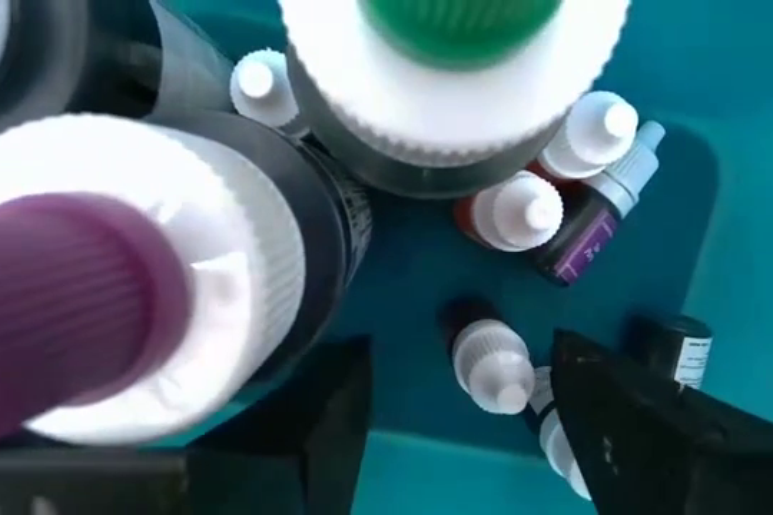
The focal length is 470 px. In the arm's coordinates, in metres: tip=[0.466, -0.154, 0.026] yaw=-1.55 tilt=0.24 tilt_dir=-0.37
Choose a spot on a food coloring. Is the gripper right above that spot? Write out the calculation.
Food coloring: at (504, 215)
Where the gripper would land: (457, 343)
Gap right in the image: about 0.006 m
Gap up in the image: about 0.031 m
Image right, in the arm's axes = (cos(yaw), sin(yaw)) = (cos(-1.55), sin(-1.55)) = (0.021, -1.000)
Image up, in the arm's axes = (-sin(yaw), cos(yaw)) = (1.000, 0.021)
Move = gap right * image right + gap up * image up = 0.006 * (0.021, -1.000) + 0.031 * (1.000, 0.021) = (0.031, -0.005) m
Goal = tip + move = (0.466, -0.154) + (0.031, -0.005) = (0.497, -0.159) m
Distance to move = sqrt(0.031^2 + (-0.005)^2) = 0.031 m
Lined up (within 0.02 m)? 0.031 >= 0.02, so no
